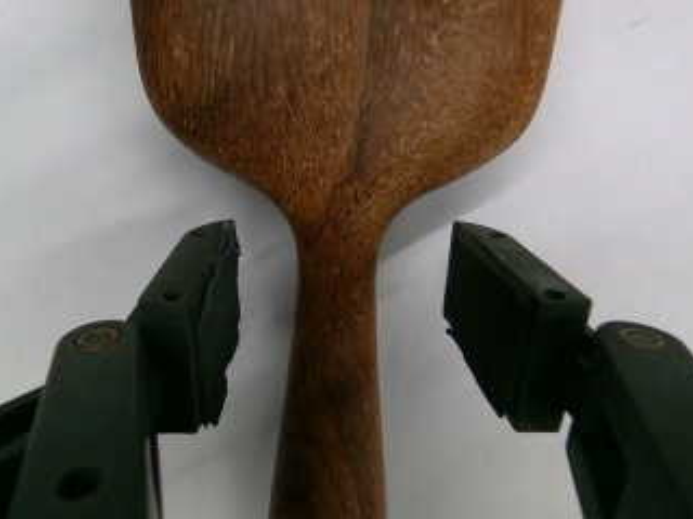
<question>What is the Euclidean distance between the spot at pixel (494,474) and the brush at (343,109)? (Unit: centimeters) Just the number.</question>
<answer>12</answer>
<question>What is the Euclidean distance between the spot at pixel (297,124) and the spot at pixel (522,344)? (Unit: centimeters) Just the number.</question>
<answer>5</answer>
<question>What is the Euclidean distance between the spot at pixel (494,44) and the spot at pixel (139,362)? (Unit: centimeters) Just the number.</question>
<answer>7</answer>
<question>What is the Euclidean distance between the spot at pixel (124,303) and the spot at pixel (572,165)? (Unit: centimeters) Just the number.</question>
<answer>13</answer>
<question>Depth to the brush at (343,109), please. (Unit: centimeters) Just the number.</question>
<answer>8</answer>
